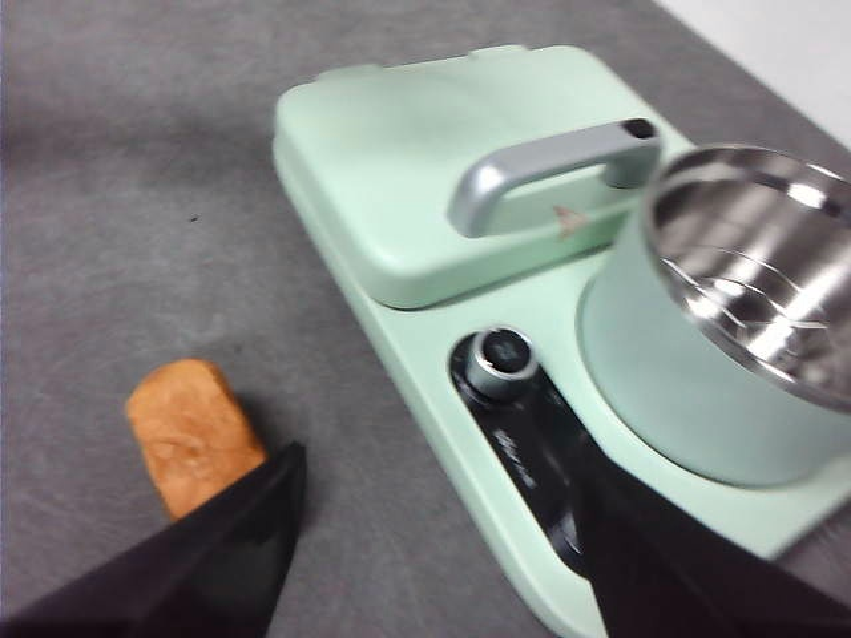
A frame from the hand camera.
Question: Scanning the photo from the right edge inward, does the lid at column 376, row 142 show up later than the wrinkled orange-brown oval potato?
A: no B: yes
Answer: A

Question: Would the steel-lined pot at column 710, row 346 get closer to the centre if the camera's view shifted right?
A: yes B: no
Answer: A

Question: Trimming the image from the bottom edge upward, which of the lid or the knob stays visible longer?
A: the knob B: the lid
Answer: B

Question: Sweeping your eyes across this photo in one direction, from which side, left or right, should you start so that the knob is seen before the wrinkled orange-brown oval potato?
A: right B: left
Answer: A

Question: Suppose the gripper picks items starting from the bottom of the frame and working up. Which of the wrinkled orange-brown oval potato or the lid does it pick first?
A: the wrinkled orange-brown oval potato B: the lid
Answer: A

